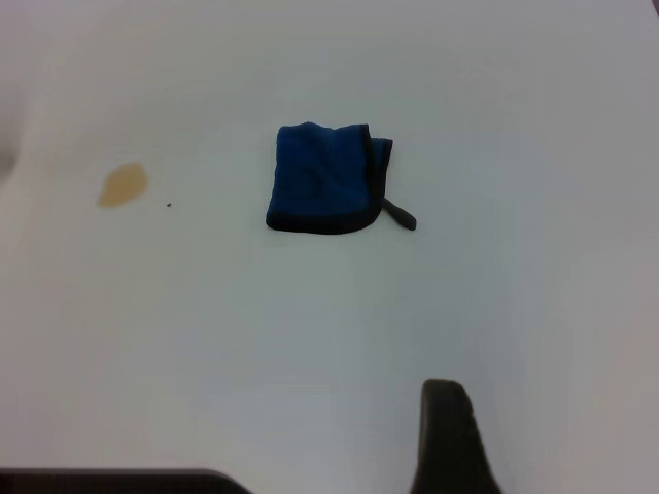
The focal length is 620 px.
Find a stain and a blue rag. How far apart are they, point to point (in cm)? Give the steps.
Stain: pixel (127, 182), depth ≈ 61.5 cm
Blue rag: pixel (331, 174), depth ≈ 59.1 cm
Gap in the image plane ≈ 19.9 cm
Depth gap = 61.5 - 59.1 = 2.4 cm
Straight-line distance = √(gap in the image plane² + depth gap²) = √(19.9² + 2.4²) = 20.0 cm
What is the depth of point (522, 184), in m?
0.588
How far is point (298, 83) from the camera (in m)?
0.678
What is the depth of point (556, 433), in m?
0.462
